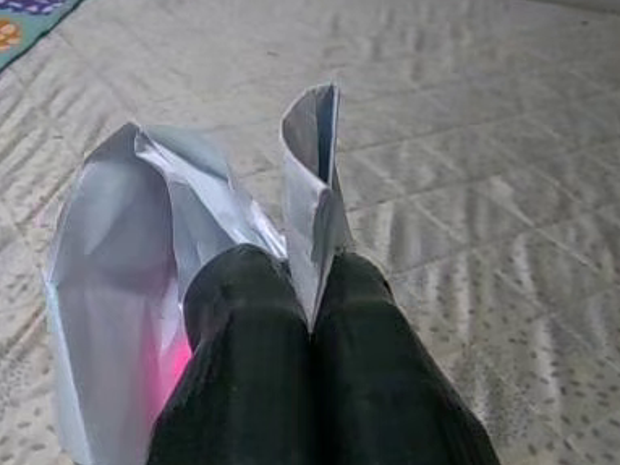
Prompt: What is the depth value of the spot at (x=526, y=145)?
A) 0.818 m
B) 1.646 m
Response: A

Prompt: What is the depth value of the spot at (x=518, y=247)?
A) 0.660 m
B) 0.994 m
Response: A

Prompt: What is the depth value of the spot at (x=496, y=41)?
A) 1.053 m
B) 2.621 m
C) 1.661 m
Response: A

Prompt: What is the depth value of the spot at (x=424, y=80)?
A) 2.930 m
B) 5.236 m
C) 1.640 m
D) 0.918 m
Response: D

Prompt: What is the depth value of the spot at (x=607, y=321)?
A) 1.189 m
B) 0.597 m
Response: B

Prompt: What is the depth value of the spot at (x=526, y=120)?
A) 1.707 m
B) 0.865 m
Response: B

